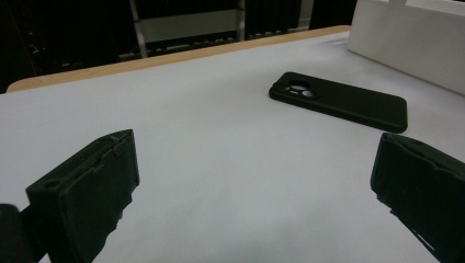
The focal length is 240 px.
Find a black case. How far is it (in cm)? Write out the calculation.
Position in the image: (339, 101)
Endpoints: (273, 83), (407, 117)
Apparent size = √((407 - 273)² + (117 - 83)²) = 138 px
Actual size ≈ 16.2 cm
Depth = focal length × actual size / apparent size = 240 × 16.2 / 138 = 28.2 cm
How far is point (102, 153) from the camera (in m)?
0.070
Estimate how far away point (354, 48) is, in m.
0.442
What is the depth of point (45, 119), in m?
0.277
